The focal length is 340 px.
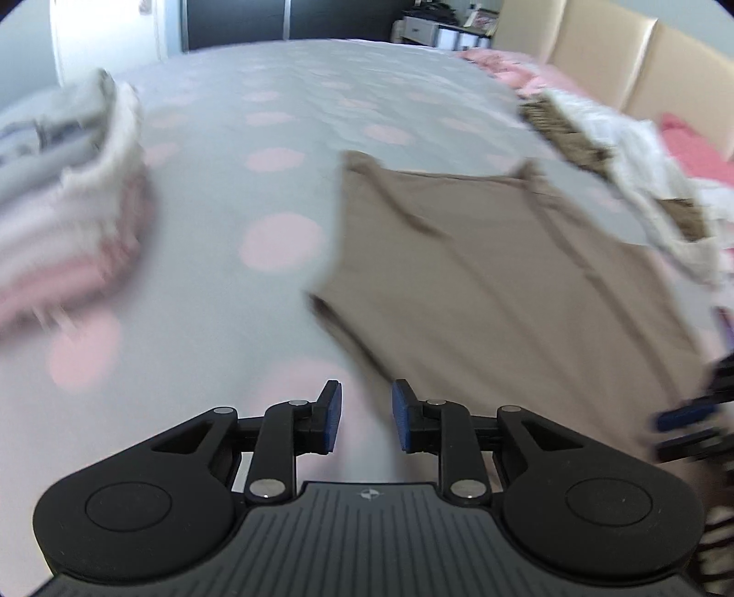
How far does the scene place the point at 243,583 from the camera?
3.4 cm

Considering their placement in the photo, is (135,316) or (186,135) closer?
(135,316)

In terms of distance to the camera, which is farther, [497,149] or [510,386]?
[497,149]

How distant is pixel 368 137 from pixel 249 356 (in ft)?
1.175

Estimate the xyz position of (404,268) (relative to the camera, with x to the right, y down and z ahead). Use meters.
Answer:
(0.028, -0.029, 0.268)

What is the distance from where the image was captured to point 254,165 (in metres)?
0.359

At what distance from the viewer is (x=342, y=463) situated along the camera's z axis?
180mm

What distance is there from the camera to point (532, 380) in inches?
8.67

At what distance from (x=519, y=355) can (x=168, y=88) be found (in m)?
0.899

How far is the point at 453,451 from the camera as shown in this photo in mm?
75

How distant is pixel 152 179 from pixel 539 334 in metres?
0.437

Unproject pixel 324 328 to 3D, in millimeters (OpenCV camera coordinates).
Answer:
(-31, 15, 234)

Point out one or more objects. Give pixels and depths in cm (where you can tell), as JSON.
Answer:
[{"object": "dotted grey bedspread", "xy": [275, 138], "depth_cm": 41.2}, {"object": "bed", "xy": [191, 306], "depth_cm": 22.9}, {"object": "tan shirt", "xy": [482, 276], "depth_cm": 28.0}, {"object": "pink pillow", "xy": [697, 147]}]

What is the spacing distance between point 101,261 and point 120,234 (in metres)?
0.035

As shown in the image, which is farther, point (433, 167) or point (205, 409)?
point (433, 167)

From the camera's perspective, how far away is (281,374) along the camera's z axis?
20.8 cm

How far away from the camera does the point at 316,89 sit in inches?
23.12

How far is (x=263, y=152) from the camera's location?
381 mm
